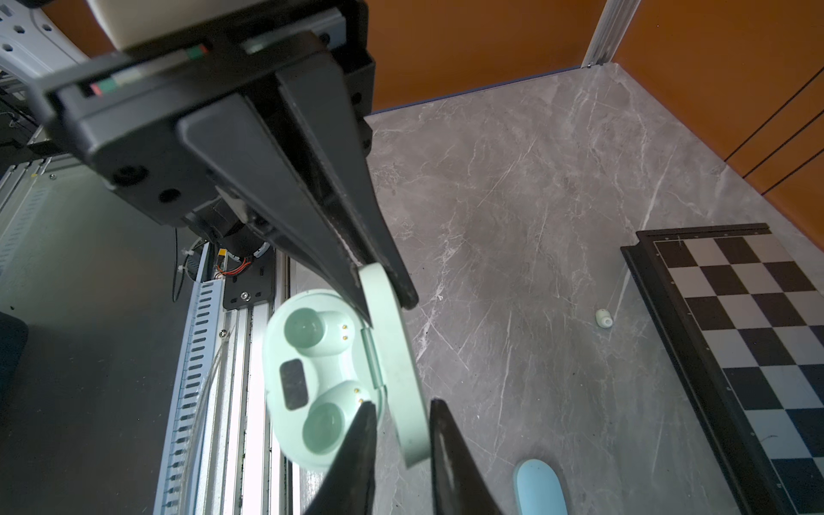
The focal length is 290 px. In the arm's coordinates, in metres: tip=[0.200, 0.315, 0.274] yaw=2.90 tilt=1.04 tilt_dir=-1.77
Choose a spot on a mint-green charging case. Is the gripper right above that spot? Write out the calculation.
Mint-green charging case: pixel (356, 360)
Going straight down, the gripper lands at: (399, 413)
Gap right in the picture ≈ -0.015 m
Gap up in the picture ≈ 0.016 m
Picture right, in the arm's axes = (cos(yaw), sin(yaw)) = (cos(2.90), sin(2.90)) = (-0.971, 0.239)
Picture up, in the arm's axes = (-sin(yaw), cos(yaw)) = (-0.239, -0.971)
Move = gap right * picture right + gap up * picture up = -0.015 * (-0.971, 0.239) + 0.016 * (-0.239, -0.971) = (0.011, -0.019) m
New position = tip + move = (0.200, 0.315) + (0.011, -0.019) = (0.211, 0.296) m
Length of the move = sqrt(0.011^2 + (-0.019)^2) = 0.022 m
Lined up (within 0.02 m)? 0.022 >= 0.02, so no
